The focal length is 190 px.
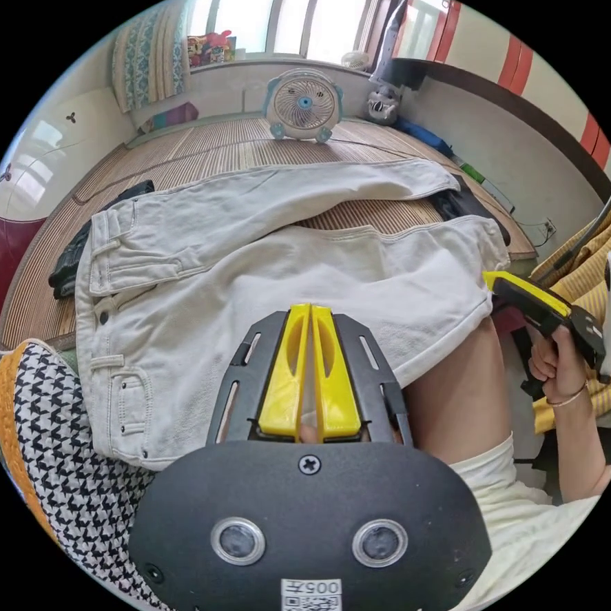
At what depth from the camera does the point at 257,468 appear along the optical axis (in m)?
0.042

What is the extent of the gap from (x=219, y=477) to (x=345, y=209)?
505 mm

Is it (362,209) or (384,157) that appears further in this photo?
(384,157)

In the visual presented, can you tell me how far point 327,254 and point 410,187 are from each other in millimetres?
486

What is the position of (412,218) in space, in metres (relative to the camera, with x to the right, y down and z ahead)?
(0.297, -0.249, 0.464)

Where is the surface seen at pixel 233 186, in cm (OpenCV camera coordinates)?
(-18.9, -31.4, 44.0)

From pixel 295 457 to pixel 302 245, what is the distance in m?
0.346

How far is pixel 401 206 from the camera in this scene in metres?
0.486

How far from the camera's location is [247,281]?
29.3 centimetres

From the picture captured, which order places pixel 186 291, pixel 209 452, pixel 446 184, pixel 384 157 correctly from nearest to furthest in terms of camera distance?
1. pixel 209 452
2. pixel 186 291
3. pixel 446 184
4. pixel 384 157

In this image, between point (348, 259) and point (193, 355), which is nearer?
point (193, 355)

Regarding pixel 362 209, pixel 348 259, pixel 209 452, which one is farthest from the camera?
pixel 362 209

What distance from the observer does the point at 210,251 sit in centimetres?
31.2

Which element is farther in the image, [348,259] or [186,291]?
[348,259]

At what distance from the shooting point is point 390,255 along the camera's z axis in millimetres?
363

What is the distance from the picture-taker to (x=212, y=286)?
0.288 m

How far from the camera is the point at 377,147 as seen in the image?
771 millimetres

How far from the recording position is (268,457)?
4.5 cm

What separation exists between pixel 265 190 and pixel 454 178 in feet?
2.589

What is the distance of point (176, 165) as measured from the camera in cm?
54.6

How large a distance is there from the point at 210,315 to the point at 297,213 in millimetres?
259

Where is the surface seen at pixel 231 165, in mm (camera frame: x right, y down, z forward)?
(-237, -448, 507)

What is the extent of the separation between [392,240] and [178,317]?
1.424 ft
